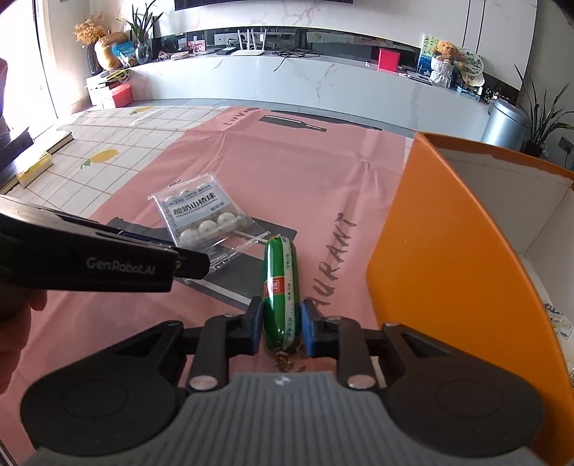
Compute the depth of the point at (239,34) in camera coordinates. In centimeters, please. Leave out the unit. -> 139.3
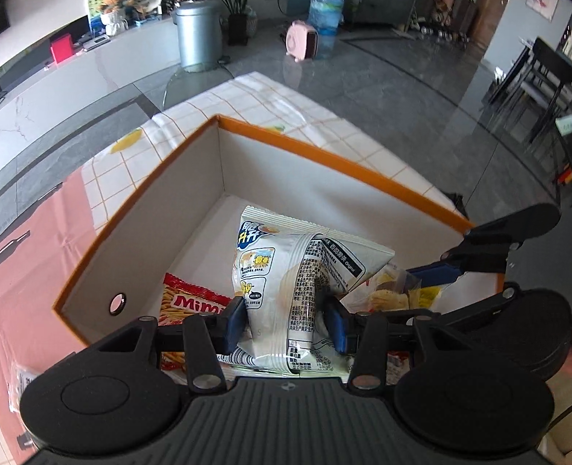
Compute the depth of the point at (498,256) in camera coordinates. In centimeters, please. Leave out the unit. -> 12.9
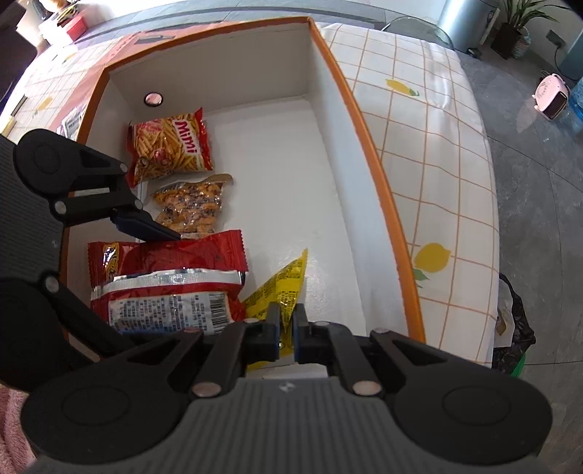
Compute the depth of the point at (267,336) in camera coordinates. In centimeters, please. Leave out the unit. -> 9.0
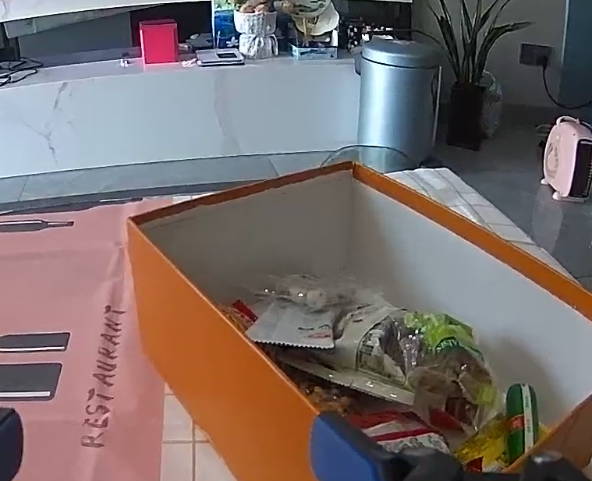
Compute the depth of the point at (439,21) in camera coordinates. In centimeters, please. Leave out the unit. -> 200.8
